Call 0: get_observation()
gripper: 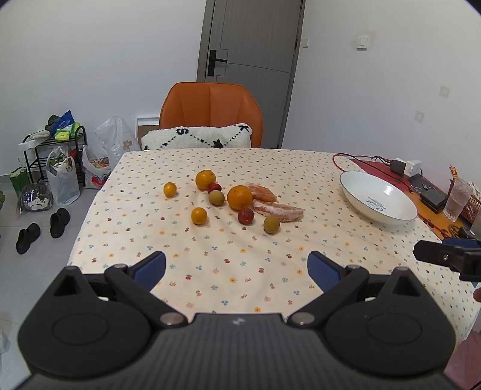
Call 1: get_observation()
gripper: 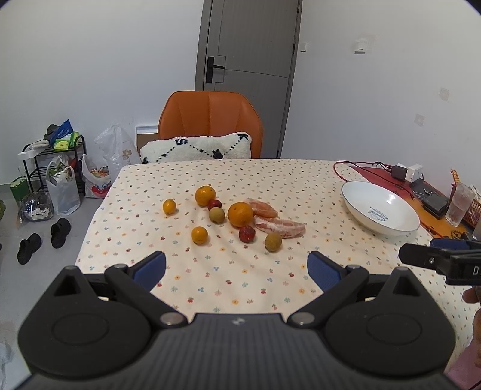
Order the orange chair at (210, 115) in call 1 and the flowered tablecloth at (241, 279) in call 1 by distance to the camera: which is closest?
The flowered tablecloth.

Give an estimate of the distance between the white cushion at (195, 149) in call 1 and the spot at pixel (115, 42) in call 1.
1414 millimeters.

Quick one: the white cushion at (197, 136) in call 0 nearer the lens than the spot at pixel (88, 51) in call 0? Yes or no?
Yes.

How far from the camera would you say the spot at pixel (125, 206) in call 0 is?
349 millimeters.

